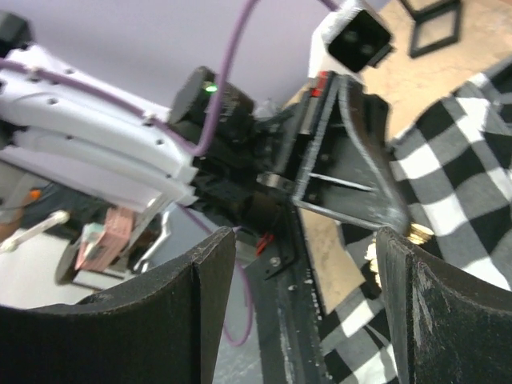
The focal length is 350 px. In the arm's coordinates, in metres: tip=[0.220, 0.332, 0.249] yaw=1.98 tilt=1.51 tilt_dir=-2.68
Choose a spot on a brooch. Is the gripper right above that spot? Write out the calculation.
Brooch: at (420, 234)
Going straight down, the gripper lands at: (494, 327)
Offset right in the picture ≈ 0.018 m (measured in the arm's xy plane; from this camera angle, the point appears left of the landing spot)
Offset up in the picture ≈ 0.023 m
Picture right, in the arm's axes = (cos(yaw), sin(yaw)) = (cos(1.98), sin(1.98)) = (-0.398, 0.917)
Picture up, in the arm's axes = (-sin(yaw), cos(yaw)) = (-0.917, -0.398)
Move = offset right * picture right + offset up * picture up = 0.018 * (-0.398, 0.917) + 0.023 * (-0.917, -0.398) = (-0.028, 0.007) m
Target = tip + move = (0.220, 0.332) + (-0.028, 0.007) = (0.192, 0.339) m
Distance to move = sqrt((-0.028)^2 + 0.007^2) = 0.029 m
Lined up (within 0.02 m)? 0.029 >= 0.02, so no
